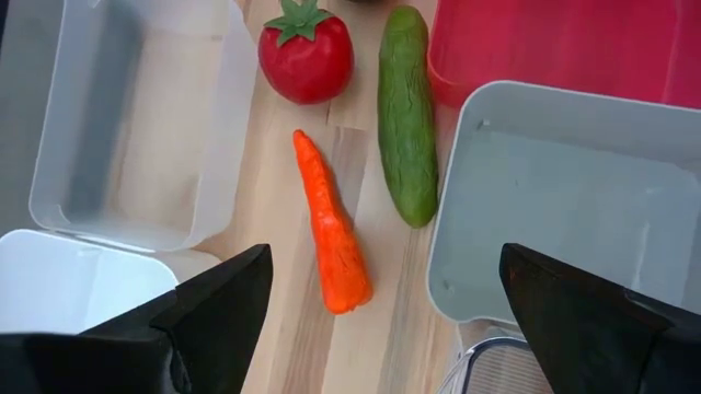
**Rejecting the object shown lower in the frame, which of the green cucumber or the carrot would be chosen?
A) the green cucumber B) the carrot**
A

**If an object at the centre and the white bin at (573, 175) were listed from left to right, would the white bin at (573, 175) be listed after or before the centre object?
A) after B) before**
A

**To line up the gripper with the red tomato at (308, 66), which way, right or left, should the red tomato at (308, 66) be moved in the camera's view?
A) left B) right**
B

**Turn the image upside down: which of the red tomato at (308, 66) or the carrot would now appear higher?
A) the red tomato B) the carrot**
B

